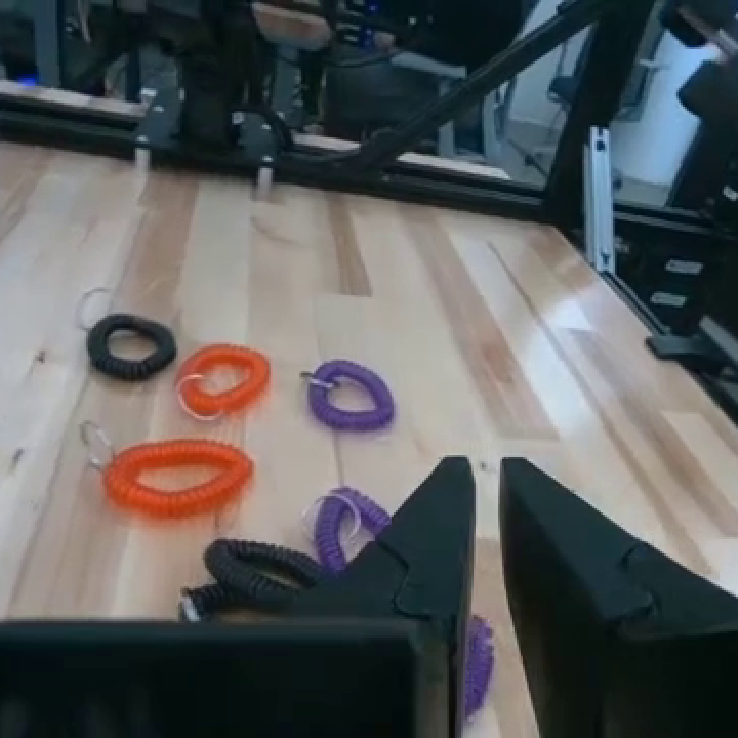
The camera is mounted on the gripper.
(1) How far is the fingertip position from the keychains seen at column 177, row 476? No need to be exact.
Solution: 22 cm
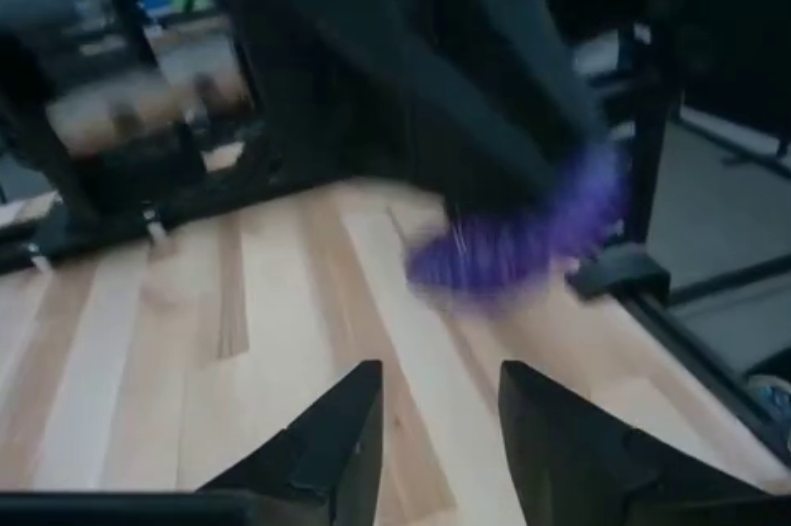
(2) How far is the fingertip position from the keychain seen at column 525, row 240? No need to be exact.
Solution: 4 cm
